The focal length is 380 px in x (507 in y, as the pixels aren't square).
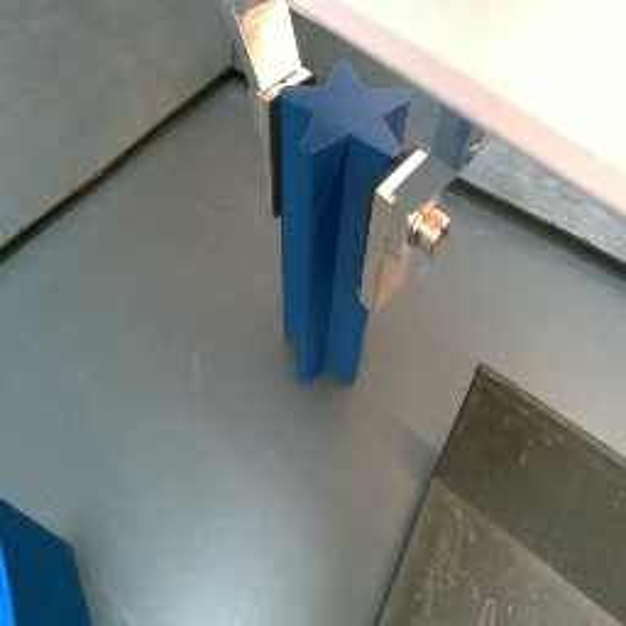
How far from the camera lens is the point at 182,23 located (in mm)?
293

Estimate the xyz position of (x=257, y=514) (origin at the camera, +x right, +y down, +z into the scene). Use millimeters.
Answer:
(-20, 62, 160)

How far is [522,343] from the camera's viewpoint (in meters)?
0.201

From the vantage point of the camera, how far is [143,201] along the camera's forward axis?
0.252 meters

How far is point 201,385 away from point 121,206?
123 mm

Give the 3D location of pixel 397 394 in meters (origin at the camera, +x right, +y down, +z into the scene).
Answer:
(0.045, 0.029, 0.186)

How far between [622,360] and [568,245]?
62mm

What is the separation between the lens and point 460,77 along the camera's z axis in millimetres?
66

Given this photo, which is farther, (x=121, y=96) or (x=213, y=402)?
(x=121, y=96)

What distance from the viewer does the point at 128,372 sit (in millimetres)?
191

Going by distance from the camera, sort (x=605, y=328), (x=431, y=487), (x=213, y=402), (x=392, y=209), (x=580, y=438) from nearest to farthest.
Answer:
(x=392, y=209) → (x=580, y=438) → (x=431, y=487) → (x=213, y=402) → (x=605, y=328)

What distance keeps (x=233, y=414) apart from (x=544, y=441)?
0.129 meters

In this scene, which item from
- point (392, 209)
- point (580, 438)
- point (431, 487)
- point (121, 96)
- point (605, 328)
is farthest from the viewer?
point (121, 96)

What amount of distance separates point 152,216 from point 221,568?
0.169 metres

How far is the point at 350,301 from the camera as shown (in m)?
0.166

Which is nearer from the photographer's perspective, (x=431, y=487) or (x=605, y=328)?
(x=431, y=487)

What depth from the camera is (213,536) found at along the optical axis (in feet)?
0.510

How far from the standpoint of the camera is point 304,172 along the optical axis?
0.424ft

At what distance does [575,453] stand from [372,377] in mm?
85

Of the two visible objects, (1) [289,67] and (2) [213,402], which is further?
(2) [213,402]

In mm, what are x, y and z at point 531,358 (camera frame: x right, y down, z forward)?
(117, 17, 197)

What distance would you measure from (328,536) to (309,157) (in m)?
0.111

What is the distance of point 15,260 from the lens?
0.746 feet
